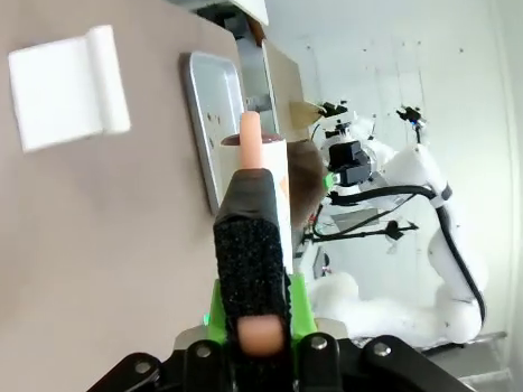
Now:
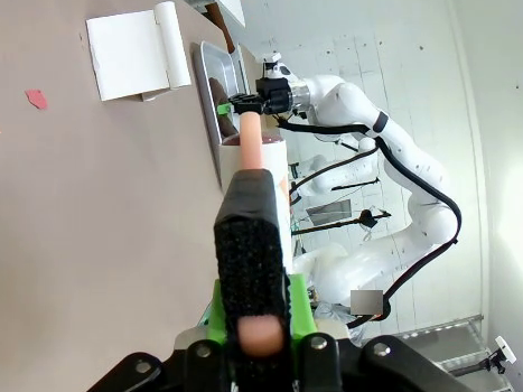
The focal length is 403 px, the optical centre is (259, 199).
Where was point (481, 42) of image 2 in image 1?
out of view
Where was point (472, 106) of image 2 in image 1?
[510, 115]
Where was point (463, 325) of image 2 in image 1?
[485, 341]
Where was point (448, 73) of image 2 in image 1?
[488, 78]
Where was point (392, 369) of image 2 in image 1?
on the gripper
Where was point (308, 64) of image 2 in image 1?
[342, 63]
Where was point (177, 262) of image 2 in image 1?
[130, 317]
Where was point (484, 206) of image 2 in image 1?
[517, 220]
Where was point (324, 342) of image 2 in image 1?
on the gripper
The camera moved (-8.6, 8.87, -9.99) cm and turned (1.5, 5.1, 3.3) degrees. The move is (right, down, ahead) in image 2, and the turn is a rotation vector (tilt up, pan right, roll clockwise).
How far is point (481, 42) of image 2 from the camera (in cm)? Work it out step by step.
Same point in image 1: out of view, so can't triangulate
Depth by eye ≈ 300.7 cm
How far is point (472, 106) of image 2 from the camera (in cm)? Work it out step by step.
Same point in image 1: (510, 115)
Lens distortion: too large to triangulate
Depth by eye ≈ 351.0 cm
